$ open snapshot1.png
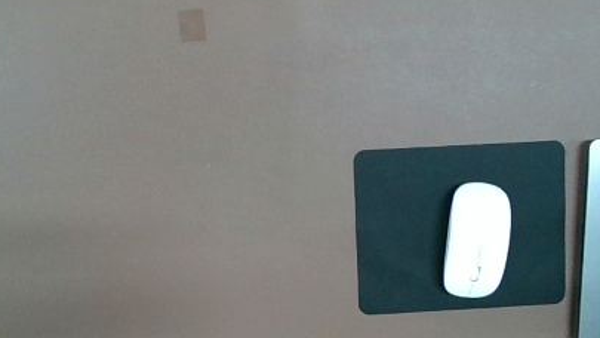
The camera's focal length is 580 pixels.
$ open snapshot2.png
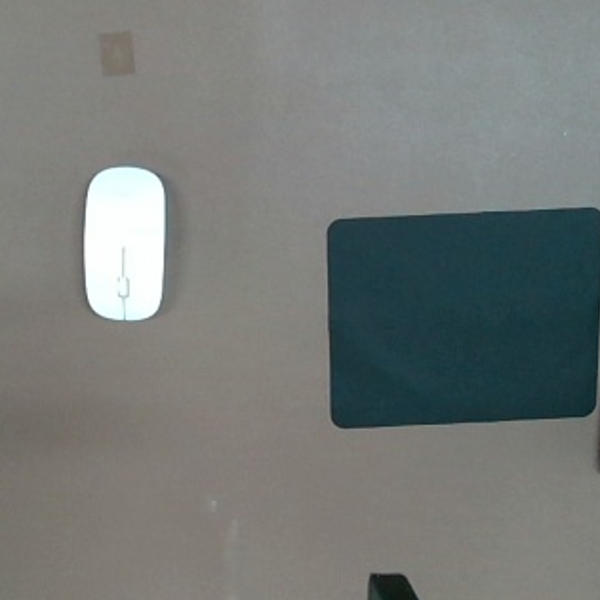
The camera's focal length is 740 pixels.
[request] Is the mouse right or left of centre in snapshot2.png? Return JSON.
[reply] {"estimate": "left"}
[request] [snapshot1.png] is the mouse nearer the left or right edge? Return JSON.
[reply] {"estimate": "right"}
